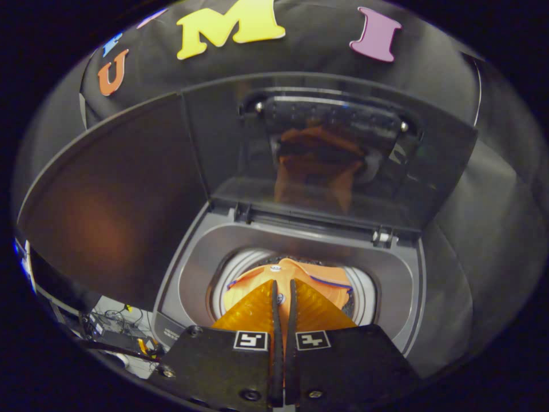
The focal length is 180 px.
- Tell me which of the surface at x=370, y=216 and the lid seen at x=326, y=154 sits nearer to the lens.
- The lid seen at x=326, y=154.
- Depth to the surface at x=303, y=336, please.
- 6.0cm.
- Is the surface at x=356, y=274 further away from the camera than the surface at x=258, y=111?
- Yes.
